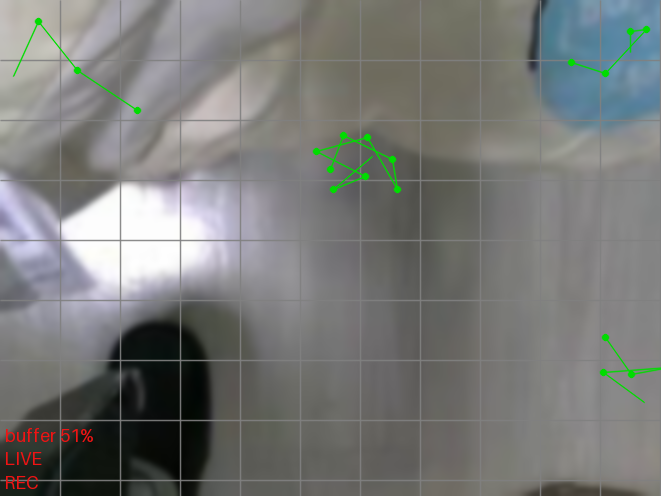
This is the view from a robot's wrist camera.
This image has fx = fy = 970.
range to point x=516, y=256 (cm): 65
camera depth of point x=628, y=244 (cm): 66
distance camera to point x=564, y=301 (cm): 65
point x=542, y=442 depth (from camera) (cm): 66
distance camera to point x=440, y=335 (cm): 65
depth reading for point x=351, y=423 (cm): 65
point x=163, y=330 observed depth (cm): 61
